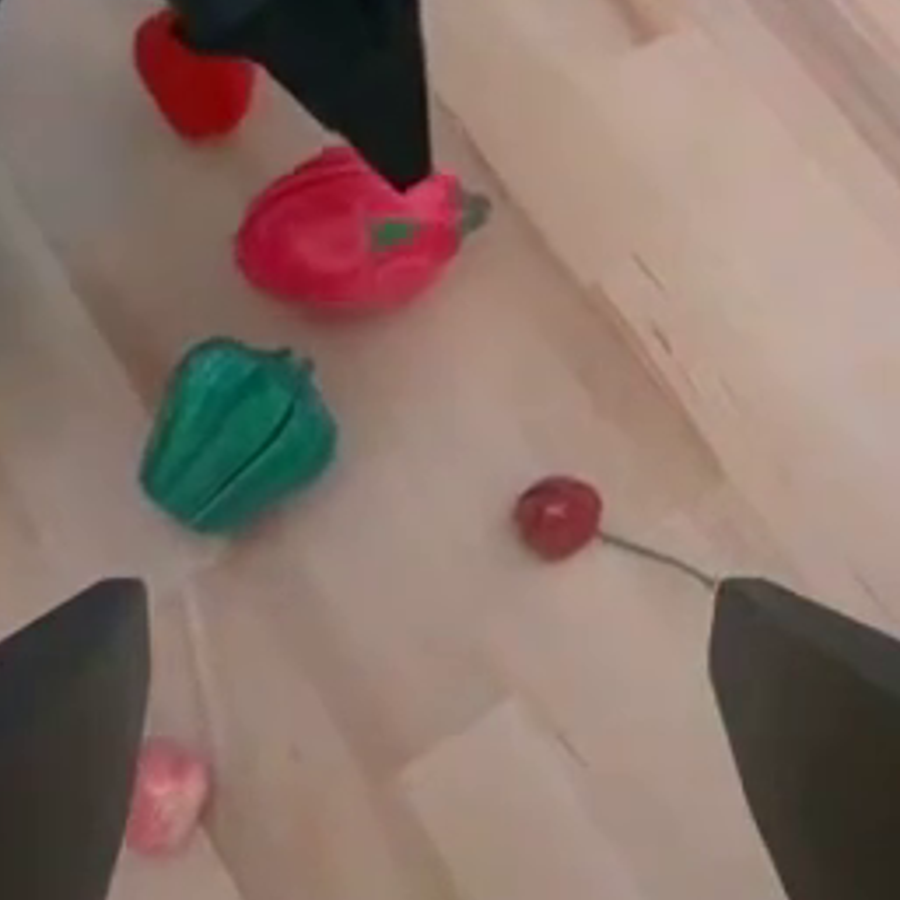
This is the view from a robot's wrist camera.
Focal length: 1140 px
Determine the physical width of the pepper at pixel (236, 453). Around 4.9 cm.
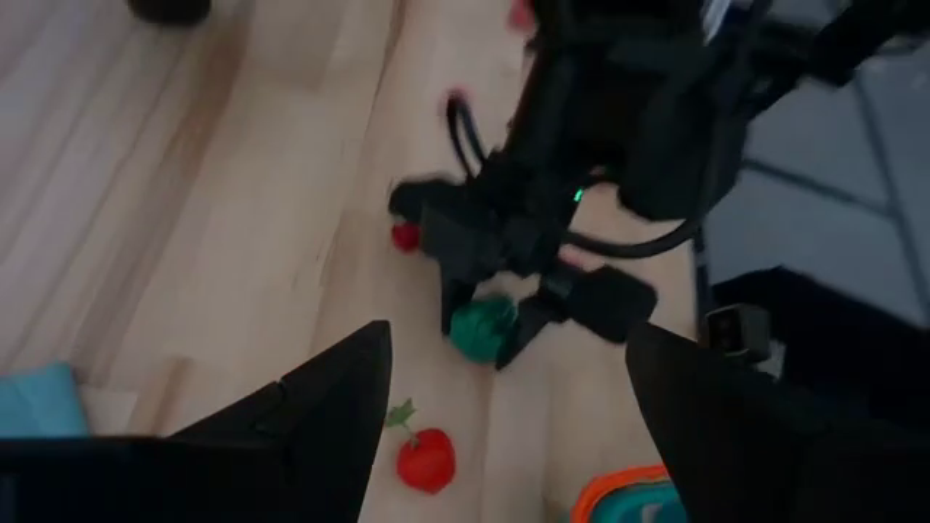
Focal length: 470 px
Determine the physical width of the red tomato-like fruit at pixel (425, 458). Around 3.8 cm.
